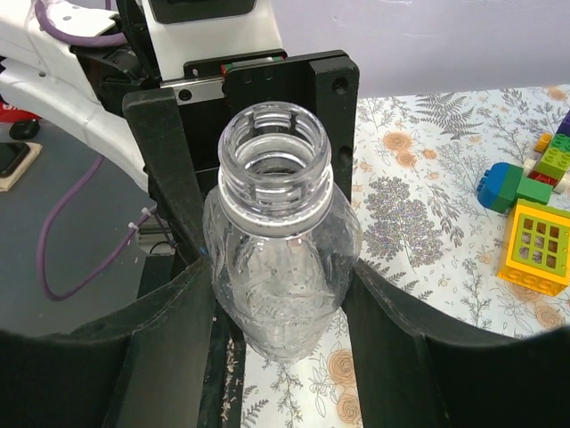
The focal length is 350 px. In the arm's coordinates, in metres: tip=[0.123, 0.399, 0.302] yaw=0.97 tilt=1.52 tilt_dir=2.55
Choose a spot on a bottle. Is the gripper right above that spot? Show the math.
Bottle: at (283, 234)
Going straight down, the gripper lands at: (307, 394)
Error right in the picture ≈ 0.006 m, ignoring height (the point only appears left of the landing spot because of the viewpoint)
Error up in the picture ≈ -0.015 m, ignoring height (the point only appears above the landing spot because of the viewpoint)
Picture right, in the arm's axes = (cos(yaw), sin(yaw)) = (cos(0.97), sin(0.97)) = (0.565, 0.825)
Picture up, in the arm's axes = (-sin(yaw), cos(yaw)) = (-0.825, 0.565)
Move = error right × picture right + error up × picture up = 0.006 × (0.565, 0.825) + (-0.015) × (-0.825, 0.565) = (0.016, -0.004) m
Goal = tip + move = (0.123, 0.399) + (0.016, -0.004) = (0.139, 0.395) m
Length of the move = √(0.016² + (-0.004)²) = 0.016 m
Lined up (within 0.02 m)? 0.016 < 0.02, so yes
